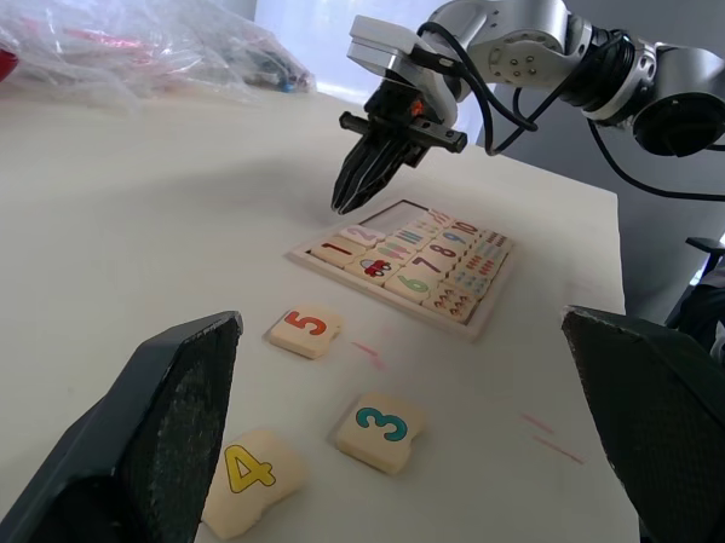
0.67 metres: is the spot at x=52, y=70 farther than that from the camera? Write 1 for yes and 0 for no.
0
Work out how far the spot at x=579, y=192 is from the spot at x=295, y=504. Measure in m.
0.668
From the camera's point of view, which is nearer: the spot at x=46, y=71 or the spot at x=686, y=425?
spot at x=686, y=425
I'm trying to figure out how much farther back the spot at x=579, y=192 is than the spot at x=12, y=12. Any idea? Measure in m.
0.241
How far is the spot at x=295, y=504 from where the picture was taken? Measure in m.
0.151
